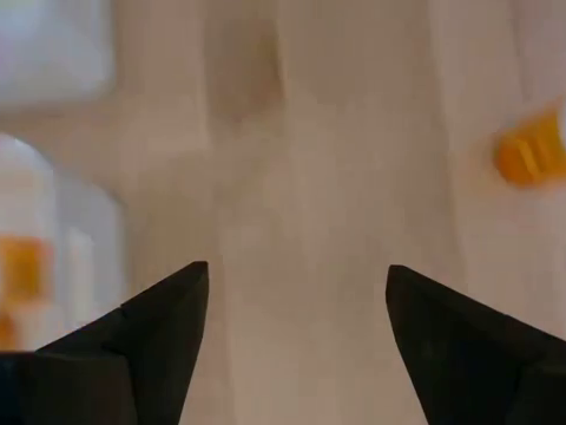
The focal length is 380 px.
**Looking at this photo, what's the depth of the surface at column 247, row 338?**
219 millimeters.

**How far is the surface at column 281, row 368 from where the picture was taken?**
218 millimeters.

**So how far away from us is the surface at column 428, row 18 in this picture?**
233 millimeters.

**What's the straight distance from the surface at column 428, row 18 over to the surface at column 223, row 305?**
210 millimeters.

**If you measured straight from the surface at column 281, row 368 to the surface at column 247, row 338 with a ruler, what would you get?**
26 millimeters.

**How long would a straight line from the surface at column 67, row 149 to the surface at column 260, row 58 be?**
132 millimeters.

